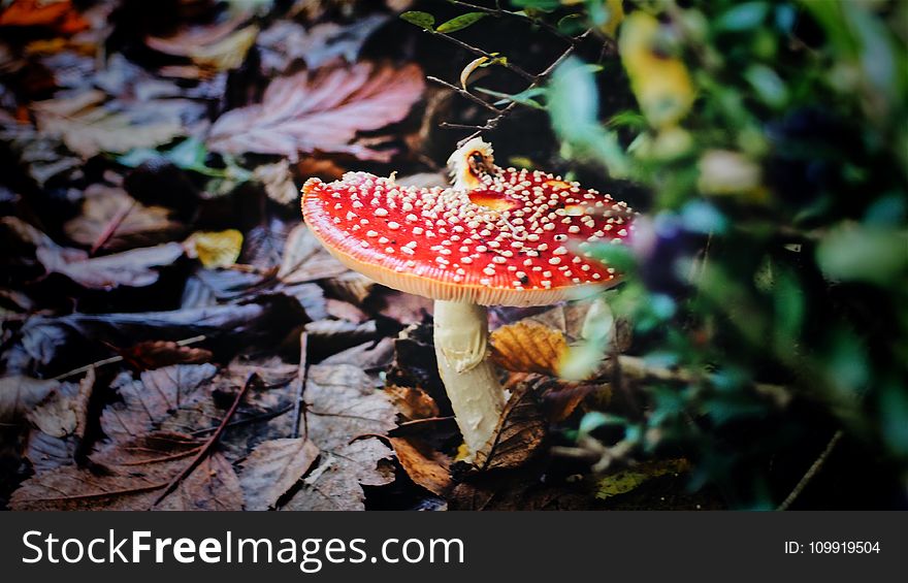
[request] What's the span of the thin stick at (x=120, y=357) along its longest direction in inches?
[reply] 2.7 inches
[request] What's the actual width across the fly agaric mushroom at (x=469, y=256) in inches?
[reply] 4.9 inches
[request] Along the viewing direction, how far away is the red autumn leaf at (x=320, y=112) in inches?
[reply] 14.7 inches
